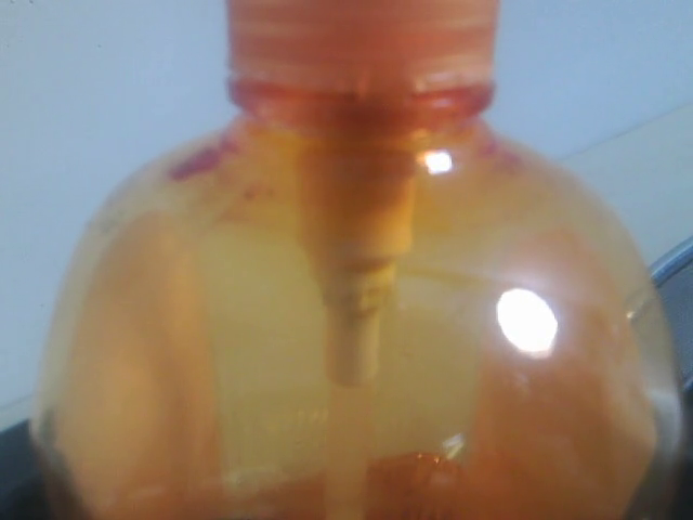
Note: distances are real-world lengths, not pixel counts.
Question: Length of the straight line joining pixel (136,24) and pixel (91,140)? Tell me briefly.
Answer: I'd say 8.9 cm.

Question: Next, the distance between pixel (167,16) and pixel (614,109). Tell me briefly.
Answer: Straight line: 32.5 cm.

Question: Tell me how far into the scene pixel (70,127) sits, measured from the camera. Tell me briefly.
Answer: It's about 37.5 cm away.

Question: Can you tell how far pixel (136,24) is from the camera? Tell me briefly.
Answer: Close to 34.7 cm.

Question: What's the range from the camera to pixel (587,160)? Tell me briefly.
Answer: Its depth is about 41.3 cm.

